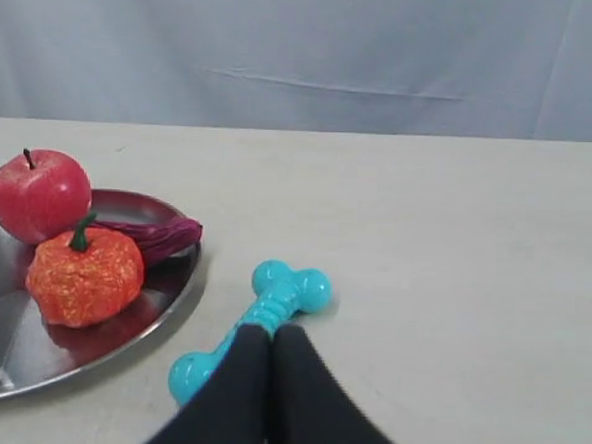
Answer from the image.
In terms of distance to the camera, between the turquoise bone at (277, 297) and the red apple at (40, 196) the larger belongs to the red apple.
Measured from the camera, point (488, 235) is 50.0 cm away.
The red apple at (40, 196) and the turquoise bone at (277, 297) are 21.6 cm apart.
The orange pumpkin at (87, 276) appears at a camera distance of 40.1 cm.
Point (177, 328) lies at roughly 42.1 cm from the camera.
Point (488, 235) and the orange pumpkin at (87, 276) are 31.0 cm apart.
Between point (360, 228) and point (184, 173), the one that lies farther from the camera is point (184, 173).
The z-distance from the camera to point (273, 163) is 63.3 cm.
